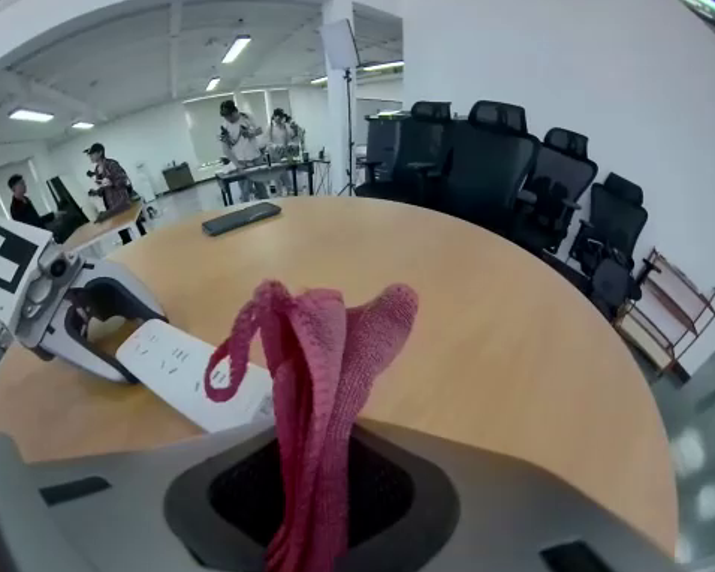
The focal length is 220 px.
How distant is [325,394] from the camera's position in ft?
0.258

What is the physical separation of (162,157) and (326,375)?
682.9 cm

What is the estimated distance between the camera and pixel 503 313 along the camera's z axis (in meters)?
0.267

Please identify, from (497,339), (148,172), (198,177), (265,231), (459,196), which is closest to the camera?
(497,339)

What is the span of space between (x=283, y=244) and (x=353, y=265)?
0.130 metres

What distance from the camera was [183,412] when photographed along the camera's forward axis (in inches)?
4.76

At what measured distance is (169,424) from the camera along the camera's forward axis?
0.124 m

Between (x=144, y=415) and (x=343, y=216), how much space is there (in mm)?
456

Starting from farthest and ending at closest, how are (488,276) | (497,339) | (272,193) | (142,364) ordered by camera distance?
(272,193) > (488,276) > (497,339) > (142,364)

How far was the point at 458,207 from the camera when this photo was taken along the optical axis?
60.18 inches

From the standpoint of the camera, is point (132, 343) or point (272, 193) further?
point (272, 193)

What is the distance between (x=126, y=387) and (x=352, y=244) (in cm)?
35.3

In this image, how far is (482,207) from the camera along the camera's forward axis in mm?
1419

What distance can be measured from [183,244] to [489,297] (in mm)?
530

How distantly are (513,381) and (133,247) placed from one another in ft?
2.300

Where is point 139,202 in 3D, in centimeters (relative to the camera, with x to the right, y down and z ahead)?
(-250.5, -105.7, 187.5)

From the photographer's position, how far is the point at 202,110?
13.219ft

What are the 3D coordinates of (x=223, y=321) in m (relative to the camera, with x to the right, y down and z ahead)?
(-0.145, 0.038, 0.218)

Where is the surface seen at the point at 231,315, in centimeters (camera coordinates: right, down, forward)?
(-14.0, 3.2, 22.6)

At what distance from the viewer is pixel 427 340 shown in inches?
8.81

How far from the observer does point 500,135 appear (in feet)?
3.884

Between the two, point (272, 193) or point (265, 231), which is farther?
point (272, 193)

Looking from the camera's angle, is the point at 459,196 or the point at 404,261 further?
the point at 459,196
